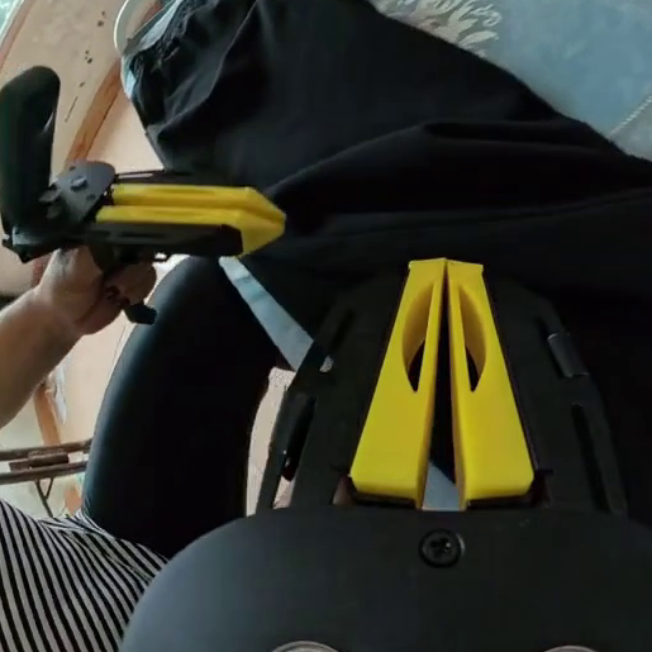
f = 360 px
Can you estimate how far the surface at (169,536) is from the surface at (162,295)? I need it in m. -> approx 0.301 metres
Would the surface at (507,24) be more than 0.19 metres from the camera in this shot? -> yes
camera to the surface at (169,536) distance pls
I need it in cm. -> Somewhere near 40.1 centimetres.
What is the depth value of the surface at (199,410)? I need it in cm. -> 47.2 centimetres, roughly.
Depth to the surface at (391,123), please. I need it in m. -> It's about 0.312 metres away.
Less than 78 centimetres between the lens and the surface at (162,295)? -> yes
